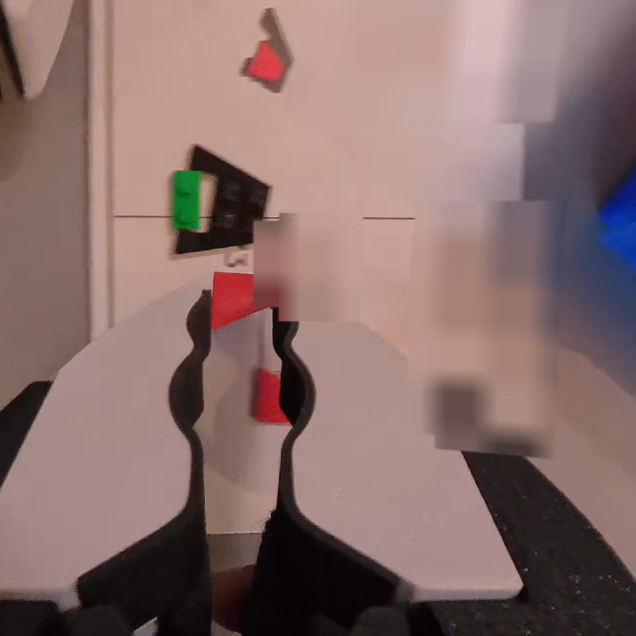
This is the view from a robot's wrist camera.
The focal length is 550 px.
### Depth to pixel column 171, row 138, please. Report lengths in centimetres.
15.3 centimetres

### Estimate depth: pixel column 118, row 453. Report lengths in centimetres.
7.7 centimetres

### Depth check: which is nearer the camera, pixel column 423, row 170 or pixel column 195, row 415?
Pixel column 195, row 415

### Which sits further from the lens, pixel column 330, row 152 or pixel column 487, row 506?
Pixel column 330, row 152

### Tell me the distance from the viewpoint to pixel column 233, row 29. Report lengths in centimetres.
15.6 centimetres

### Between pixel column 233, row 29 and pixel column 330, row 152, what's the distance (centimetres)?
4.5 centimetres

